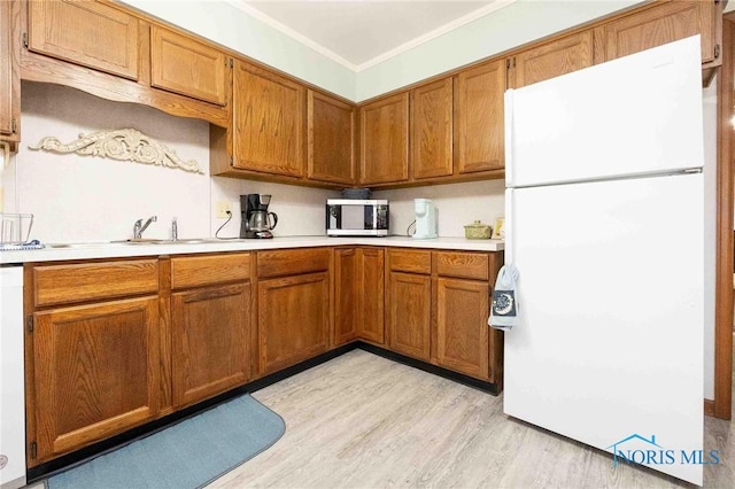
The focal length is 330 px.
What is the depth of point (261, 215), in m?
2.467
